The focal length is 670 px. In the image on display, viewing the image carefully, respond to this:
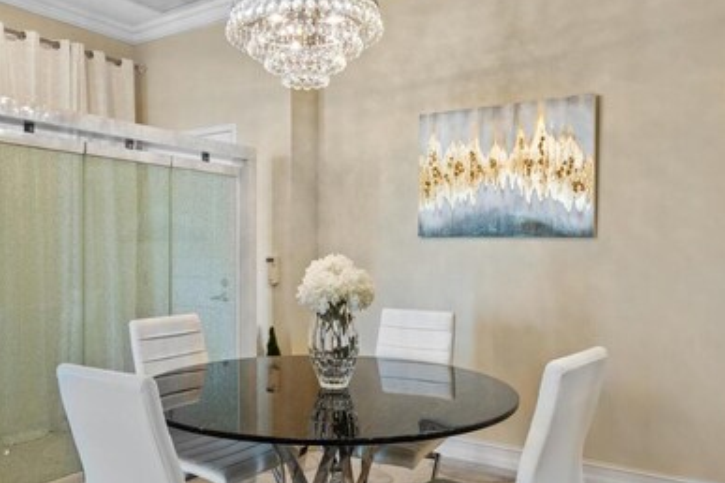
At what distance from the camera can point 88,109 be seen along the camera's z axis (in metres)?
4.66

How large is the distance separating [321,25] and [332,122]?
5.88 feet

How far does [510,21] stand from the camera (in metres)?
3.84

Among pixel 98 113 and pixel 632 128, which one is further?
pixel 98 113

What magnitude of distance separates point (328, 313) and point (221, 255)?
181 centimetres

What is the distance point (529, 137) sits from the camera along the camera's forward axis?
375 centimetres

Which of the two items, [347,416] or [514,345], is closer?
[347,416]

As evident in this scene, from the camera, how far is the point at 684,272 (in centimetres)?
338

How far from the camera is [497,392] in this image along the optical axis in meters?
2.42

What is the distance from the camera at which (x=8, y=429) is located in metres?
2.77

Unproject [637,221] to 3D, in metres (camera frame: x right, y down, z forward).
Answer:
(1.37, -0.10, 3.50)

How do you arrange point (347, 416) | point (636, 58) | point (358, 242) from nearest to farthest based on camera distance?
point (347, 416) → point (636, 58) → point (358, 242)

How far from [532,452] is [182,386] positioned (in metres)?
1.31

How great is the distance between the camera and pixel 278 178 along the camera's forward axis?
14.5 feet

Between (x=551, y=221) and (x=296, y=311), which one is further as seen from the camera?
(x=296, y=311)

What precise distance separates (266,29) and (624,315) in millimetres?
2265

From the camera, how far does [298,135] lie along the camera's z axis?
4426mm

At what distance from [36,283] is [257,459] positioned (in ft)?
4.30

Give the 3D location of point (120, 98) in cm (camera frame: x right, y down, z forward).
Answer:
(-182, -108, 489)

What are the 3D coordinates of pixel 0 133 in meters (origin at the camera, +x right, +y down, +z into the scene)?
(-1.52, -0.45, 2.68)

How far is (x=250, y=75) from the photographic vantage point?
4623mm

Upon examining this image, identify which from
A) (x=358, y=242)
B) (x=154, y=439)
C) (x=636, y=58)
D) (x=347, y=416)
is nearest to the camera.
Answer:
(x=154, y=439)

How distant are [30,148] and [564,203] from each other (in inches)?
105
